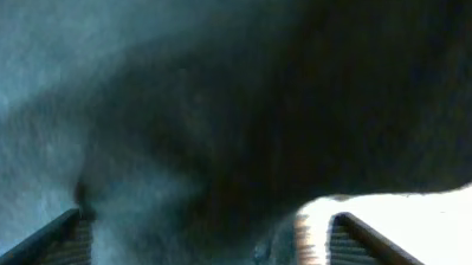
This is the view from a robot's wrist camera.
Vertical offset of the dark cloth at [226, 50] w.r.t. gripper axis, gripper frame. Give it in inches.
Measured in the wrist cam image, the dark cloth's vertical distance from the end effector's aim line is 1.8 inches up.

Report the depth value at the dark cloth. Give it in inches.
Seen from the camera, the dark cloth lies at a depth of 3.2 inches.

